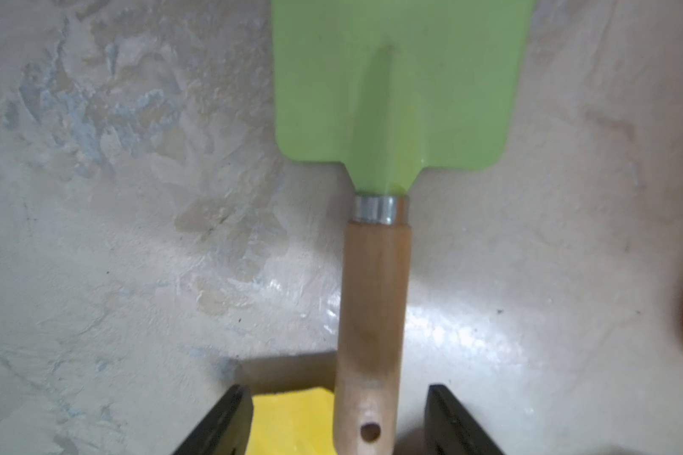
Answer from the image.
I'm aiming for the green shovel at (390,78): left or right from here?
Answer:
Right.
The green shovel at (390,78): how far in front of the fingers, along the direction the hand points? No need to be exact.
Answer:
0.04 m.
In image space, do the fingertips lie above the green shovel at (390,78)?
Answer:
No.
